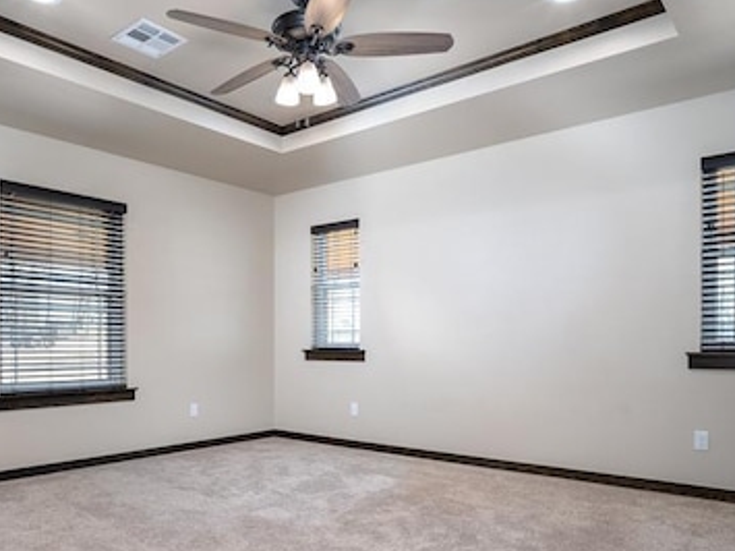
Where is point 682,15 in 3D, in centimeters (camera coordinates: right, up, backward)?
(149, 124, -320)

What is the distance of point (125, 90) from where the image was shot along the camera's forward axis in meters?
3.88

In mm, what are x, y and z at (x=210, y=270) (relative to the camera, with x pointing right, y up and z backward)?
(-1517, 41, -5553)

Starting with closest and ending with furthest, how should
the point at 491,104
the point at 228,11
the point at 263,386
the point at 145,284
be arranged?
the point at 228,11, the point at 491,104, the point at 145,284, the point at 263,386

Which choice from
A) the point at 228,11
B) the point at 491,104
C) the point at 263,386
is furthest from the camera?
the point at 263,386

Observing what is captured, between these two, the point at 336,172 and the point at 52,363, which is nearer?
the point at 52,363

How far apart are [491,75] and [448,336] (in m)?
2.05

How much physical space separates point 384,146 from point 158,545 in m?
3.42

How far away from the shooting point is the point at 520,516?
3366mm

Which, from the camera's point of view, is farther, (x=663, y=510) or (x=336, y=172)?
(x=336, y=172)

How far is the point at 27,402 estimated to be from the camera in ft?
13.2

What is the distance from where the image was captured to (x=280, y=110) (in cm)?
467

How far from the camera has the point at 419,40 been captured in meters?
2.97

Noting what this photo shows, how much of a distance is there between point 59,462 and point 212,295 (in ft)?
6.67

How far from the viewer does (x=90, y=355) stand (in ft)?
14.9

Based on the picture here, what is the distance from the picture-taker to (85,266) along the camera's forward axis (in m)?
4.57

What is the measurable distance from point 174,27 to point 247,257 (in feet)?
9.32

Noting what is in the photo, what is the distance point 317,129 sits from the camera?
192 inches

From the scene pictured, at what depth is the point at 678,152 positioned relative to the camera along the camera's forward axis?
4235 mm

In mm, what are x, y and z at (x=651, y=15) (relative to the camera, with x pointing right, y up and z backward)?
(1448, 1338, -3446)

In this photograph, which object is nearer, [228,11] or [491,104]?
[228,11]

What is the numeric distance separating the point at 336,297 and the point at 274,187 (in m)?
1.28

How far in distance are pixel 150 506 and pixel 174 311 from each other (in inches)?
86.8
